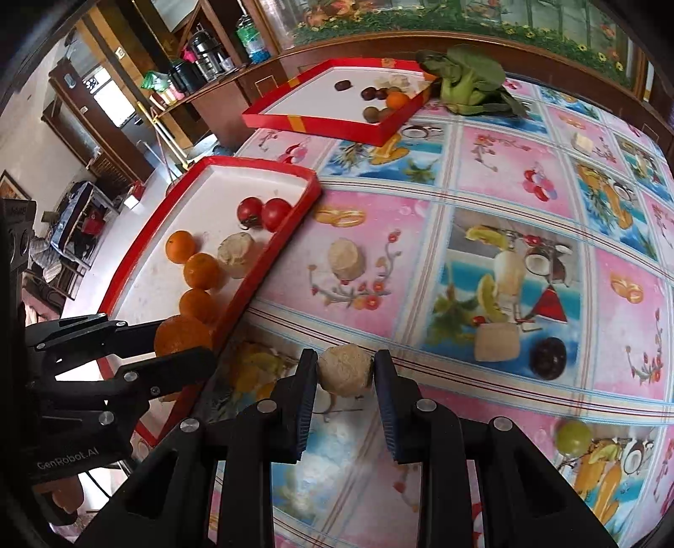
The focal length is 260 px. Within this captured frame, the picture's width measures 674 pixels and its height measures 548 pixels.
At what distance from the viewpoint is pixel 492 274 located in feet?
0.57

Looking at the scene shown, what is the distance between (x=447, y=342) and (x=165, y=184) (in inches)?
119.27

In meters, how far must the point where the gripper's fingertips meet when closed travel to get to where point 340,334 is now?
0.06

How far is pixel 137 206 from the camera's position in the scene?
2188 millimetres

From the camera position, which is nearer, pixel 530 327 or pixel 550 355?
pixel 550 355

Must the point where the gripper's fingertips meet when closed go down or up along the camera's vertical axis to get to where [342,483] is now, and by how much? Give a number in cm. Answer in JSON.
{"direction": "down", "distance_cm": 9.2}

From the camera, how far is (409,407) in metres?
0.08

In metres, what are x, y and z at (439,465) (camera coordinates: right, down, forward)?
(0.024, 0.044, 0.052)

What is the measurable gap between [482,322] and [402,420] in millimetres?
118

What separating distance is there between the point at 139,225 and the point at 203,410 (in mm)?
2696

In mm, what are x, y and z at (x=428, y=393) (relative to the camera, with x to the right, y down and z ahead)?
(54, 66, 152)

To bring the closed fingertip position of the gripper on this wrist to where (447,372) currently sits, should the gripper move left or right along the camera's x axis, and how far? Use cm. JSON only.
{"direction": "right", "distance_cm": 6.6}

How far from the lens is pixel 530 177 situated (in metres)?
0.20

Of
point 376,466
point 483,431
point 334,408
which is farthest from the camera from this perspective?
point 334,408

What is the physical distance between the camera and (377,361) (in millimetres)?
111

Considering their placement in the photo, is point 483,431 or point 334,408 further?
point 334,408

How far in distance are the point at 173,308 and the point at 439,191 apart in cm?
28.7

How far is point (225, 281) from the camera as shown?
226 millimetres

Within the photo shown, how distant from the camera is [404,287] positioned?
0.616 ft

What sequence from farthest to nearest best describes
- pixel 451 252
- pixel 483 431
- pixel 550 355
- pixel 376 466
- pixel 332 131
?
1. pixel 332 131
2. pixel 451 252
3. pixel 376 466
4. pixel 550 355
5. pixel 483 431

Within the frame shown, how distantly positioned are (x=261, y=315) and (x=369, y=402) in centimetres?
11.2

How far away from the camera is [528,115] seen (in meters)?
0.24

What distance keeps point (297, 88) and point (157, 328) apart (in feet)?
1.60

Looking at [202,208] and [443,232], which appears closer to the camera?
[443,232]

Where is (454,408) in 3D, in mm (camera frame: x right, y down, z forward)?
(71, 76, 143)

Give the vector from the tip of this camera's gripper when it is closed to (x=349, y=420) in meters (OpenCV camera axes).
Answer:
(0.003, 0.050, 0.027)

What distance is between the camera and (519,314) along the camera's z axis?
0.15m
